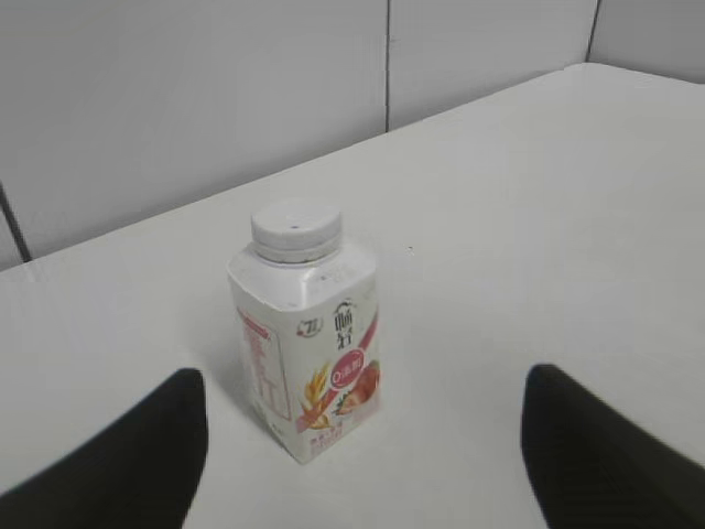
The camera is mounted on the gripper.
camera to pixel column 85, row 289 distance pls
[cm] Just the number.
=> 40.1
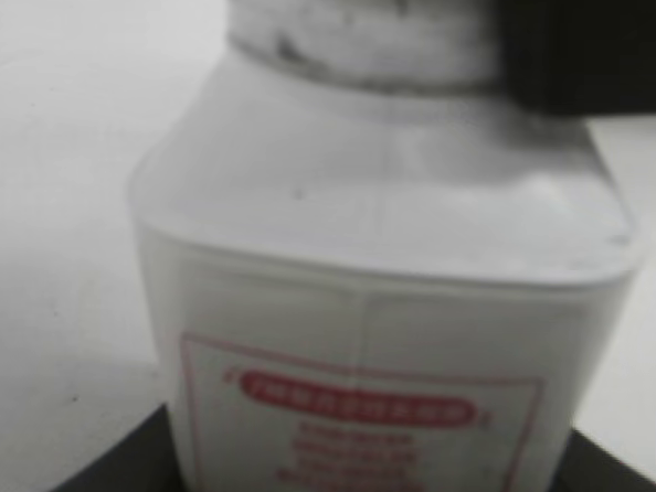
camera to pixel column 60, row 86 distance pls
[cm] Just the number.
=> 23.0
